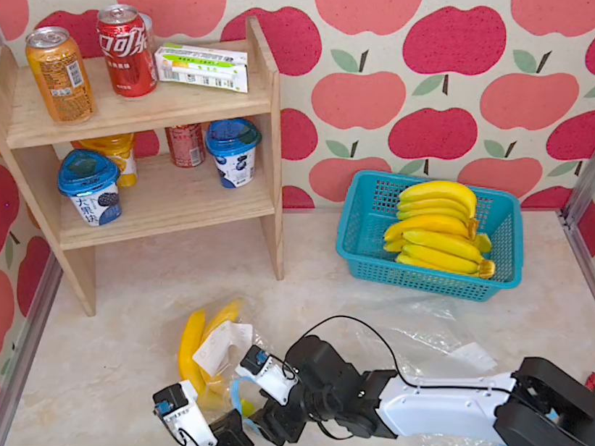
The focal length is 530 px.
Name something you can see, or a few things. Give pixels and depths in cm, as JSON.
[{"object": "banana bunch in basket", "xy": [438, 229], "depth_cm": 110.8}, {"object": "banana bunch from left bag", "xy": [436, 203], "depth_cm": 111.3}, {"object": "teal plastic basket", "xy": [368, 205], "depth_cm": 120.2}, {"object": "red cola can", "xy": [130, 63], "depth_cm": 74.7}, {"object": "orange soda can", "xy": [56, 58], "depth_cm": 66.8}, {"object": "wooden shelf", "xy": [166, 201], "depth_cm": 97.4}]
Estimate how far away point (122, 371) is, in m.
0.977
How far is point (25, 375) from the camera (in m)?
0.984
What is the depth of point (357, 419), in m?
0.674
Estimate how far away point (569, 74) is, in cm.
101.3
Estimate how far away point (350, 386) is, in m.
0.703
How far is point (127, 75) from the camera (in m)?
0.762
